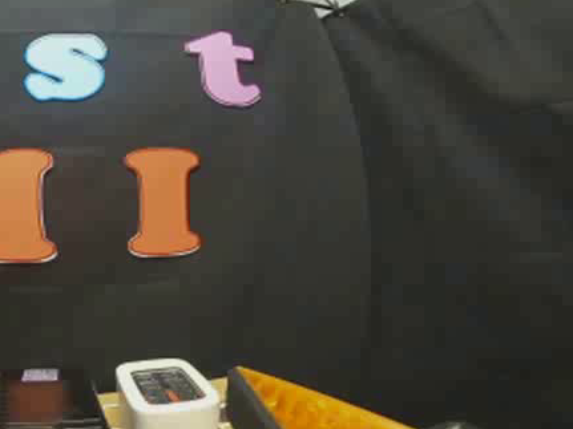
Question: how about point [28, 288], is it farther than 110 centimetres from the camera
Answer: no

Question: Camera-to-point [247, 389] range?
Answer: 13.1 centimetres.

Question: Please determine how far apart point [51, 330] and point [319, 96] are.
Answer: My estimate is 92.3 centimetres.

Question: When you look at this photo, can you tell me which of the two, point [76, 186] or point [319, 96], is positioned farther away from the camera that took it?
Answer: Point [319, 96] is the more distant one.

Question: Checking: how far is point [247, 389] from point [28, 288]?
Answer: Approximately 75.5 centimetres.

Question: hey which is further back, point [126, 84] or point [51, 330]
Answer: Looks like point [126, 84].

